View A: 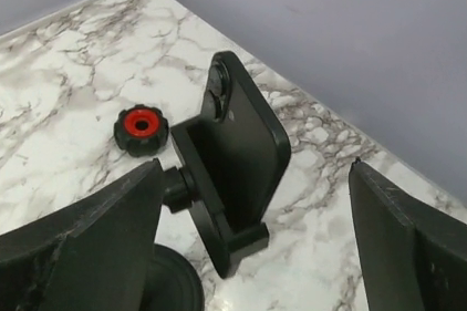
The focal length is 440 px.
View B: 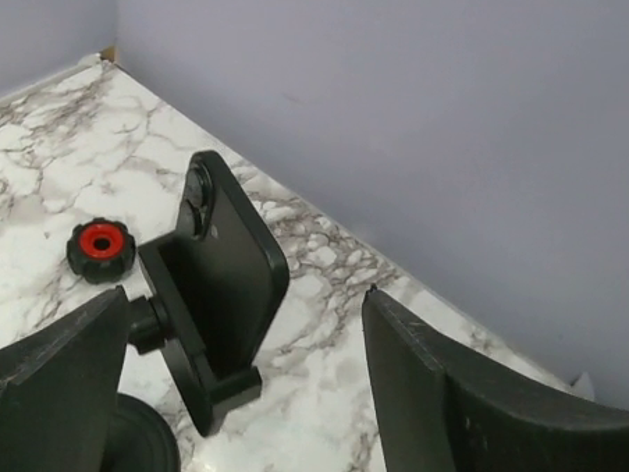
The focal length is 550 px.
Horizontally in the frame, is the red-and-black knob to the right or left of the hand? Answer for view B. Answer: left
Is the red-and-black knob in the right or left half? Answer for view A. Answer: left
